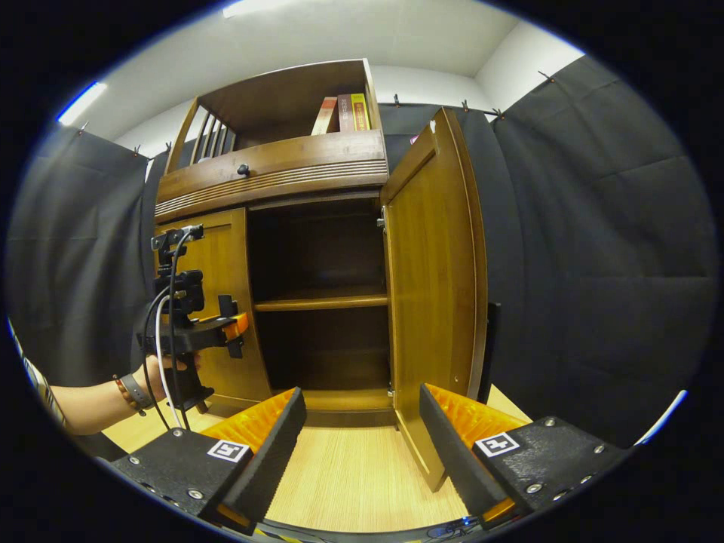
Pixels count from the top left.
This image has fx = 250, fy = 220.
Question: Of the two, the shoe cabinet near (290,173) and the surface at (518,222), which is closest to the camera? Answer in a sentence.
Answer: Checking the shoe cabinet near (290,173) against the surface at (518,222), the one with less depth is the shoe cabinet near (290,173).

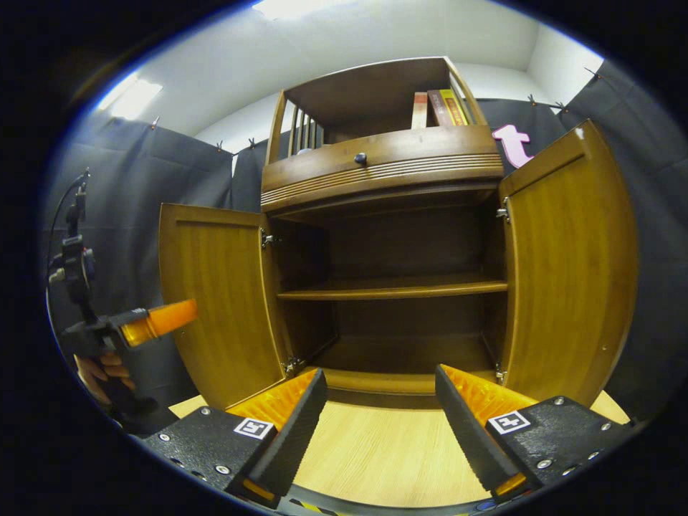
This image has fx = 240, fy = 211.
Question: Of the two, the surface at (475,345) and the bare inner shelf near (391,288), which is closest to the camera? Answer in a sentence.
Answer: Checking the surface at (475,345) against the bare inner shelf near (391,288), the one with less depth is the bare inner shelf near (391,288).

